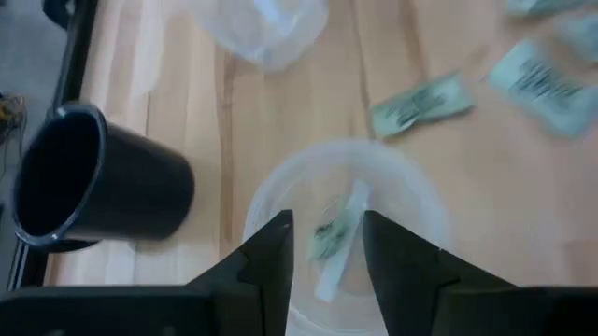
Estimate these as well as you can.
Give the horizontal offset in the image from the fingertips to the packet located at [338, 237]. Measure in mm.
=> 14 millimetres right.
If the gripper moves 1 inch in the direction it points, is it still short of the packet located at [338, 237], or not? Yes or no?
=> Yes.
